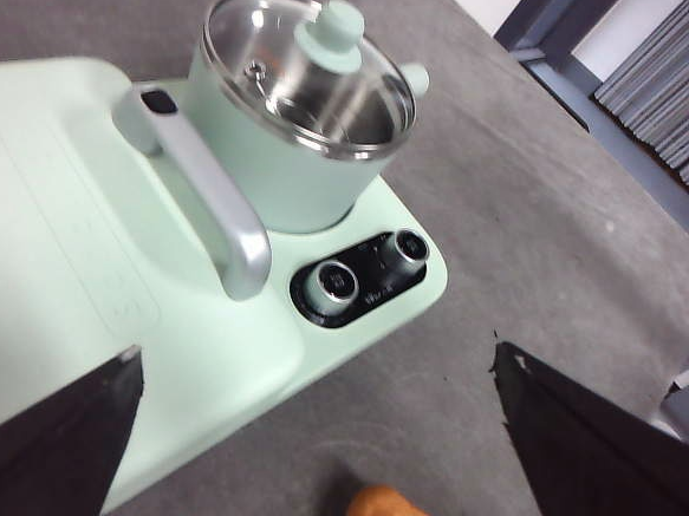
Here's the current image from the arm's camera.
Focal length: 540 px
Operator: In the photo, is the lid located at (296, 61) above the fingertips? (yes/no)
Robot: Yes.
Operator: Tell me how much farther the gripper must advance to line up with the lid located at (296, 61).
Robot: The lid located at (296, 61): 26.8 centimetres.
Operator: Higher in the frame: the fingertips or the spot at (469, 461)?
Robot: In the frame, the fingertips appear higher than the spot at (469, 461).
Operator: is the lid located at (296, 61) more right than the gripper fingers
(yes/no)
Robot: No.
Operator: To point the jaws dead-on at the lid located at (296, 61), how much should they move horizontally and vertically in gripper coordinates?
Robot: Shift 1.7 centimetres left and 5.3 centimetres up.
